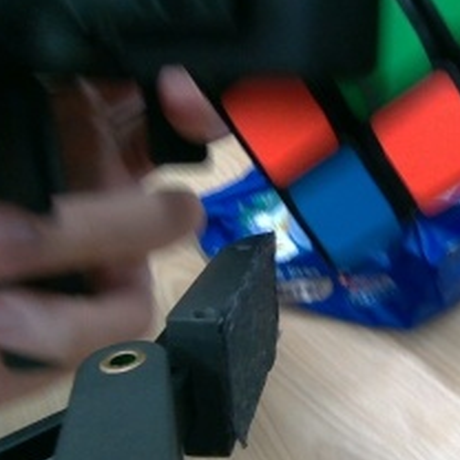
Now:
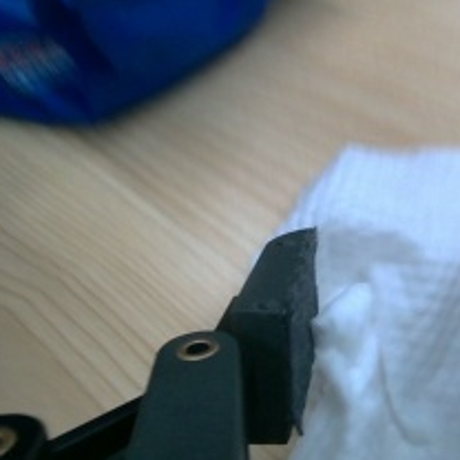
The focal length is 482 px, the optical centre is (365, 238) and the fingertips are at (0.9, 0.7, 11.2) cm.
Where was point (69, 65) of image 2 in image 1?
[396, 291]
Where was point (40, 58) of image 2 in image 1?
[377, 286]
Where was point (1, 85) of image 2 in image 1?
[344, 299]
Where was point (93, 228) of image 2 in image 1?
[420, 410]
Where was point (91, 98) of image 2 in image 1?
[414, 315]
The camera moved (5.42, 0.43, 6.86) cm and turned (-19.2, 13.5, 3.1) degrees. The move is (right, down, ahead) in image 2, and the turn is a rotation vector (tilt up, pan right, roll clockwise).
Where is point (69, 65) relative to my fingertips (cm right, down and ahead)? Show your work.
Match in image 1: (396, 291)
Lens distortion: small
Corrected for the turn = (396, 291) rotated by (19.2, -13.5, -3.1) degrees = (278, 128)
Shift in x = 278 − 69 = 209 px
Pixels from centre = 278 − 365 = -87 px
Depth = (focal length × move right − pixels from centre × move ahead) ÷ shift = (482 × 5.42 − (-87) × 6.86) ÷ 209 = (2612.44 − (-596.82)) ÷ 209 = 3209.26 ÷ 209 = 15.4 cm
Right of the camera ≈ -9.6 cm
Down from the camera ≈ -5.6 cm
Offset = (right, down, depth) − fingertips = (-9.6, -5.6, 15.4) − (0.9, 0.7, 11.2) = (-10.5, -6.3, 4.2) cm
Between the fingers? no
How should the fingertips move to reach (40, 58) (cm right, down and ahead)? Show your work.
Match in image 1: (377, 286)
Lens distortion: small
Corrected for the turn = (377, 286) rotated by (19.2, -13.5, -3.1) degrees = (258, 123)
Shift in x = 258 − 40 = 218 px
Pixels from centre = 258 − 365 = -107 px
Depth = (focal length × move right − pixels from centre × move ahead) ÷ shift = (482 × 5.42 − (-107) × 6.86) ÷ 218 = (2612.44 − (-734.02)) ÷ 218 = 3346.46 ÷ 218 = 15.4 cm
Right of the camera = (x − centre x) × depth ÷ focal length = (40 − 365) × 15.4 ÷ 482 = -10.4 cm
Down from the camera = (y − centre y) × depth ÷ focal length = (58 − 238) × 15.4 ÷ 482 = -5.8 cm
Offset = (right, down, depth) − fingertips = (-10.4, -5.8, 15.4) − (0.9, 0.7, 11.2) = (-11.3, -6.5, 4.2) cm
Between the fingers? no
